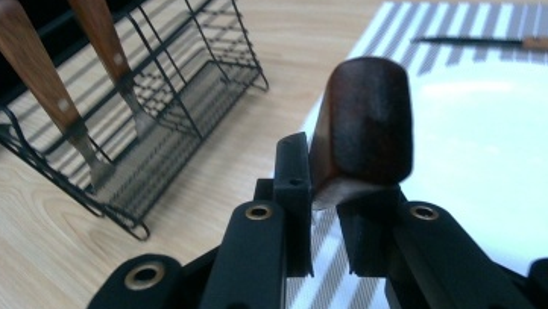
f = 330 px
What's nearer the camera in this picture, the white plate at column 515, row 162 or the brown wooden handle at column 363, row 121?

brown wooden handle

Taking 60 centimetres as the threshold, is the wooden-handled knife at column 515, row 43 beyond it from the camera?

No

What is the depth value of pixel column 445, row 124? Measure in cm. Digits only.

27.3

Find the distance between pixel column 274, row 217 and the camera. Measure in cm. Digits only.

7.2

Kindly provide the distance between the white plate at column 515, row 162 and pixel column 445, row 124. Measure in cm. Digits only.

5.9

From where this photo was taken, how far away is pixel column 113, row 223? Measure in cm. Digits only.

31.1

